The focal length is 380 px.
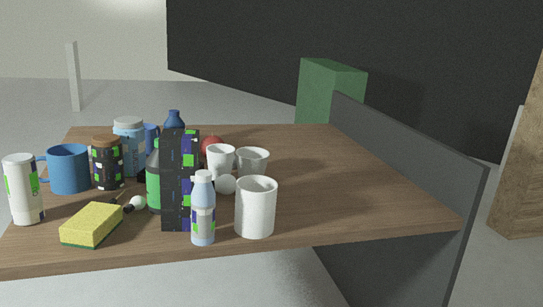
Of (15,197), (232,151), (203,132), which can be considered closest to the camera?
(15,197)

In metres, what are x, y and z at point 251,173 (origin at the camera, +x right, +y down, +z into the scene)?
(-0.049, 0.049, 0.938)

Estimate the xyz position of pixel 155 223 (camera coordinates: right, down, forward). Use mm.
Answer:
(-234, 142, 762)

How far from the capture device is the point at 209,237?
70.3 centimetres

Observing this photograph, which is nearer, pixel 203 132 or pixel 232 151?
pixel 232 151

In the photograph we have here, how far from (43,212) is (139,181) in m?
0.225

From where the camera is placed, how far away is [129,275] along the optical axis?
1497 millimetres

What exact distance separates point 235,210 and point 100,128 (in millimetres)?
756

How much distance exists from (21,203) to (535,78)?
2084mm

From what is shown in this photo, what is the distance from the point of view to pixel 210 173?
2.205ft

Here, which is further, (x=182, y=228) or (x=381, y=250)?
(x=381, y=250)

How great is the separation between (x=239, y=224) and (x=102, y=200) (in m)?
0.326

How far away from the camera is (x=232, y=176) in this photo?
0.886 meters

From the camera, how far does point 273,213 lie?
74.1 centimetres

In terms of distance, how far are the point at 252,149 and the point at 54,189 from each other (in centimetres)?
47.1

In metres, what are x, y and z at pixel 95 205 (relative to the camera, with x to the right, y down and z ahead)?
(-0.344, 0.102, 0.737)

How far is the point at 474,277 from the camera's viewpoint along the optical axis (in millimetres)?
1653

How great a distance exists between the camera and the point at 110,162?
0.843 metres

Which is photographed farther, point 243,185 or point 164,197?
point 243,185

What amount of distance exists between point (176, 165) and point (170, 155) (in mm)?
23

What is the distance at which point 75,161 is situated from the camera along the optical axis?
2.707ft

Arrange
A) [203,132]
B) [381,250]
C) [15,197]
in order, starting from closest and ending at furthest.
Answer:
[15,197] < [381,250] < [203,132]

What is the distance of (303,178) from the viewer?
3.339 ft
